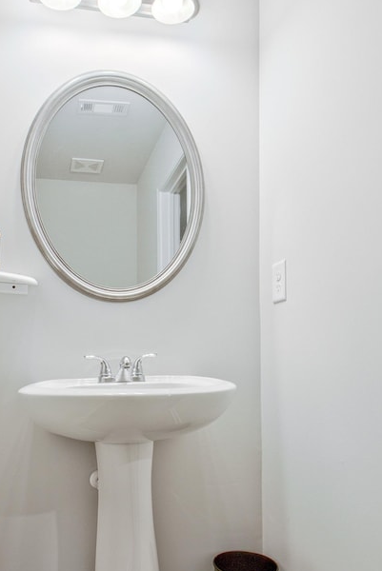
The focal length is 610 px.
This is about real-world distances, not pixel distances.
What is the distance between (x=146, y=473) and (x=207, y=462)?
0.38m

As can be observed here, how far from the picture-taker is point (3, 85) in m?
1.92

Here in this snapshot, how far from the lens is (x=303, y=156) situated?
1.74 metres

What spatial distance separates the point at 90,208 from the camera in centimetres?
197

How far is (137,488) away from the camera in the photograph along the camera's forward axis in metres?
1.63

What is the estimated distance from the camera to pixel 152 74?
6.73 ft

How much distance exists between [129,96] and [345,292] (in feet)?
3.37

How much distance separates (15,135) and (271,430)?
1230 mm

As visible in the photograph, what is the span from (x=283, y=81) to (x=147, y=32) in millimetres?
495

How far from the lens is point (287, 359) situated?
1.84 metres

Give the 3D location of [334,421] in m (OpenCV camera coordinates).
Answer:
(0.36, 0.34, 1.51)

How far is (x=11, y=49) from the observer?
1.94 metres

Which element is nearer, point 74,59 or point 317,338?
point 317,338

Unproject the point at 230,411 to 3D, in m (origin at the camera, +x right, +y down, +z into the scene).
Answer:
(0.13, 0.42, 2.02)

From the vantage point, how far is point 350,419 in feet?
4.69

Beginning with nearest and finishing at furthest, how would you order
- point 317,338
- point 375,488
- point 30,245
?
point 375,488 → point 317,338 → point 30,245

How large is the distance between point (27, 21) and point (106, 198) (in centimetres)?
59

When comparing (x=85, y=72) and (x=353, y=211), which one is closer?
(x=353, y=211)

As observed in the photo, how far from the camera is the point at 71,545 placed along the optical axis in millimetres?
1865

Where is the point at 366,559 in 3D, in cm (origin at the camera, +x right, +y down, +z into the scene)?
(39, 61, 133)

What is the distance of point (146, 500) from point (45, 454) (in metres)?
0.40

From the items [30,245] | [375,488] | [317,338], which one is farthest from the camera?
[30,245]
